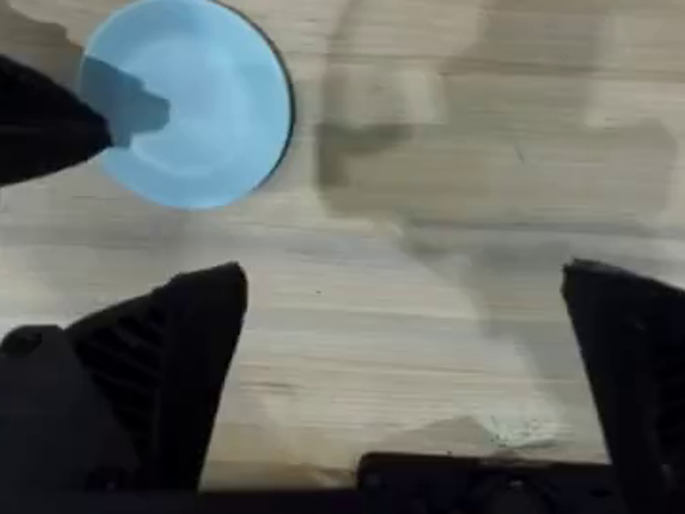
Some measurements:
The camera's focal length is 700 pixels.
Query: How much distance separates the camera from the surface at x=436, y=374 (inches)?
Result: 16.9 inches
Query: please estimate depth for the surface at x=274, y=465
[inches]
Result: 18.2 inches
Query: Work out which of the surface at x=335, y=484 and the surface at x=514, y=2 is closer to the camera.
Result: the surface at x=514, y=2
Query: How far is the surface at x=75, y=235 from me, looking through this camera (inches)?
Result: 16.5 inches
Query: How far off is the surface at x=324, y=257 from whoever took this picture (inches)?
Result: 16.1 inches
Query: what is distance of the surface at x=392, y=267 to the camera
[inches]
Result: 16.1 inches
Query: Give an estimate of the distance between the surface at x=274, y=465 and the surface at x=392, y=267. [inches]
Result: 6.2 inches
